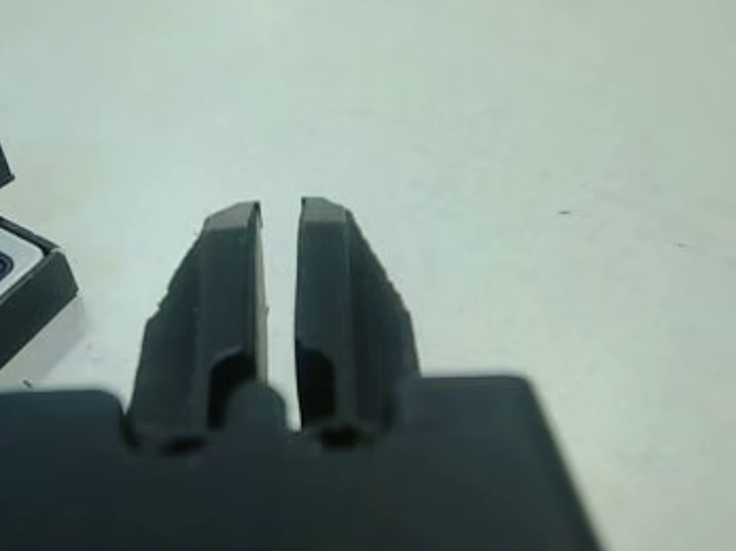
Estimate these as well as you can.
camera range to the spot at pixel (590,18): 33.6 cm
measured distance the spot at pixel (145,85) to the spot at pixel (565,113): 18.5 cm
the spot at pixel (145,85) distance from lens: 27.1 cm
3D dist the spot at pixel (563,219) to the spot at pixel (236,149): 12.7 cm
depth at the spot at pixel (104,257): 20.6 cm
camera depth of the spot at pixel (236,149): 24.9 cm
d(the spot at pixel (104,257), the spot at pixel (77,187)): 4.0 cm
camera-to-spot at pixel (565,113) distance: 28.1 cm
